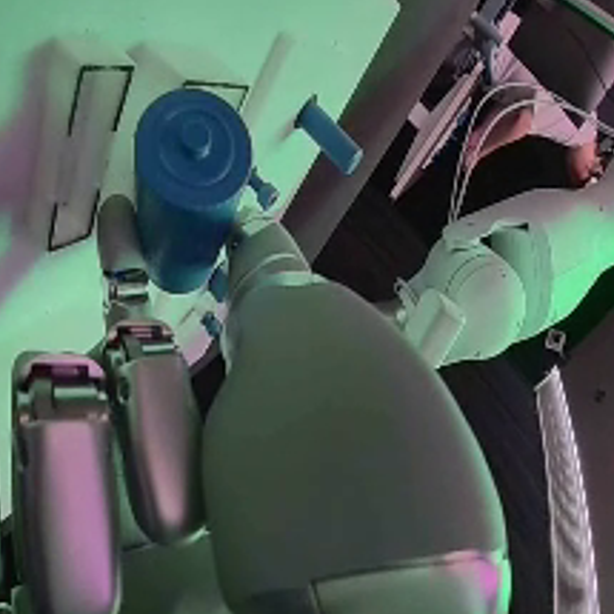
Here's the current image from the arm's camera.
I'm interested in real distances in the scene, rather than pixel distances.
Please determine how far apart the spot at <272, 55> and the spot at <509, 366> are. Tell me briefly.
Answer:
The distance is about 297.8 centimetres.
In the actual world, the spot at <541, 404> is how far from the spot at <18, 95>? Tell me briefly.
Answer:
About 337.5 centimetres.
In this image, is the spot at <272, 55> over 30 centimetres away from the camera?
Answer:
no
